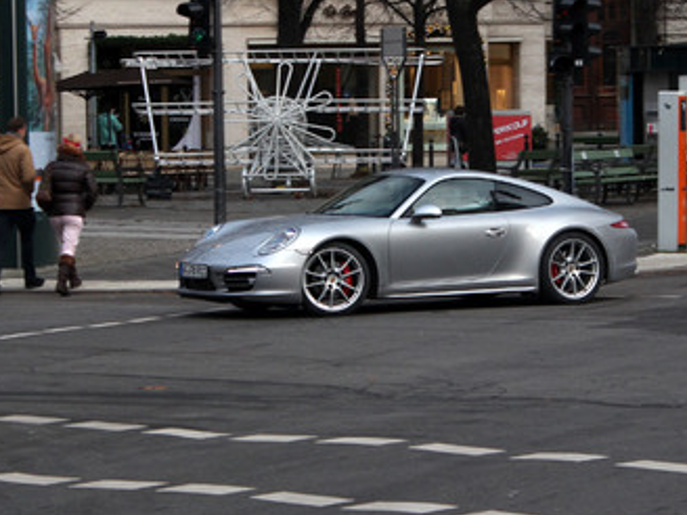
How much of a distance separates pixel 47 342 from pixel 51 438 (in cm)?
489

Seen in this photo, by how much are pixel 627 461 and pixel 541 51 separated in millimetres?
49064

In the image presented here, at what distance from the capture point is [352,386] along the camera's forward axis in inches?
496

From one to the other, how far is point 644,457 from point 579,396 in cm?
220

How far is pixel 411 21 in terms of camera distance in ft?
174

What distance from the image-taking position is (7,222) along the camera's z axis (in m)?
20.7

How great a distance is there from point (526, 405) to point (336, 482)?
2.64 metres

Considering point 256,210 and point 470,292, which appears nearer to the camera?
point 470,292

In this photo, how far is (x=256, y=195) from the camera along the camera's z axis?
126 feet

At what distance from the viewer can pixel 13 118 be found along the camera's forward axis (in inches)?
862

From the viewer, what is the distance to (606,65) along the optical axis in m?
58.6

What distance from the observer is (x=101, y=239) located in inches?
1099

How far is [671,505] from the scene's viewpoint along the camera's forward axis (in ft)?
27.8

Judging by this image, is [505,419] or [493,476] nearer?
[493,476]

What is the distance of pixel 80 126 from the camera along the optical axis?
2153 inches

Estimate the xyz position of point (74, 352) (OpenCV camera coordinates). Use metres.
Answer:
(-2.09, 0.74, 14.87)

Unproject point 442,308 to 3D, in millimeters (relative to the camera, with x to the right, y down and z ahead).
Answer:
(942, 486, 17967)

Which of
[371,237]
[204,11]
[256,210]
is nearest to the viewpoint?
[371,237]

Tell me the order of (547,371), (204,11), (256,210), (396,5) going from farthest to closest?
(396,5) > (256,210) > (204,11) > (547,371)

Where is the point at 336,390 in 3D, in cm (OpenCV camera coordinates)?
(-5, 87, 1243)

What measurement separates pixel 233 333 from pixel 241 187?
992 inches

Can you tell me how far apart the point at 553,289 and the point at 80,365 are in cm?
549
